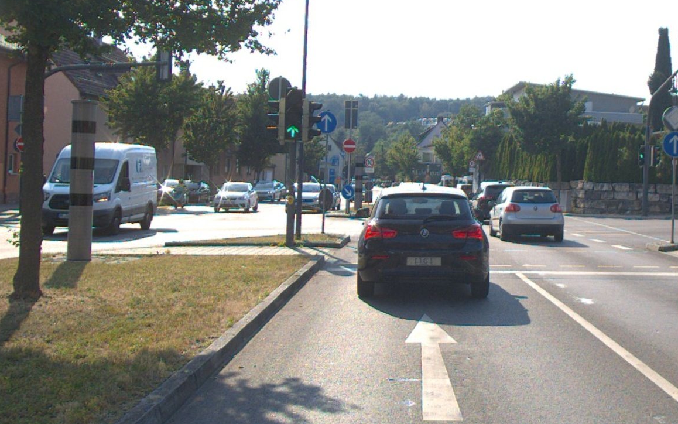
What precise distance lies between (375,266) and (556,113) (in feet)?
144

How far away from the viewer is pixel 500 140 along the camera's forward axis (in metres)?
76.9

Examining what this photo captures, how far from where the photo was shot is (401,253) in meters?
11.6

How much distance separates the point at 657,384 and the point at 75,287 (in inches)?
316

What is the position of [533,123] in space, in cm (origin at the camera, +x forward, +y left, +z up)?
(5355, -1120, 485)

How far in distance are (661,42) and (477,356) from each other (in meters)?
71.3

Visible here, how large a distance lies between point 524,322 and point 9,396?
5946mm

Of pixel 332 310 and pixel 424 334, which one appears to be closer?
pixel 424 334

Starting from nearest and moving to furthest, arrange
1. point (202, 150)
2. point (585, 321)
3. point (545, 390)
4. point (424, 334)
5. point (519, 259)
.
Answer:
point (545, 390) → point (424, 334) → point (585, 321) → point (519, 259) → point (202, 150)

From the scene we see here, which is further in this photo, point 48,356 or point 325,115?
point 325,115

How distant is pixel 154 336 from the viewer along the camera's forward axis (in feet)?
28.7

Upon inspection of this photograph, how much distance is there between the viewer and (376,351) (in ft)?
28.6

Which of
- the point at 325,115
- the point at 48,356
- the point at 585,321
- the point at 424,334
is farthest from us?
the point at 325,115

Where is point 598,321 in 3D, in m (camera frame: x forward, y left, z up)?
(10.39, -2.89, -1.17)

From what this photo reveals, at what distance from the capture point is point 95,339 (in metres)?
8.58

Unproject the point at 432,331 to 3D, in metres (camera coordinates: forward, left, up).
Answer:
(9.78, -0.97, -1.18)

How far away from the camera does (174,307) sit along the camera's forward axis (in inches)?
428

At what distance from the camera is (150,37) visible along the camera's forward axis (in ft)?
41.1

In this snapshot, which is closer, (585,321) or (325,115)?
(585,321)

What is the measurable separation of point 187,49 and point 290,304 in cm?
325

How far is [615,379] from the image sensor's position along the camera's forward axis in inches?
288

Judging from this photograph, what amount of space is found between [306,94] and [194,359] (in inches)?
646

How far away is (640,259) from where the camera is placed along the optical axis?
19.5 m
